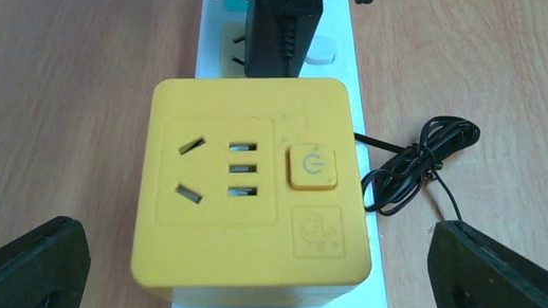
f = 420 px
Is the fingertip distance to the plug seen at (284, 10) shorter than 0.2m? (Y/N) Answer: Y
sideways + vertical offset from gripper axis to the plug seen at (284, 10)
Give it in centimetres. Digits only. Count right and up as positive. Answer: (0.8, 3.4)
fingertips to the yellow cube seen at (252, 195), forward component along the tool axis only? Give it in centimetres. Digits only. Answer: 1.7
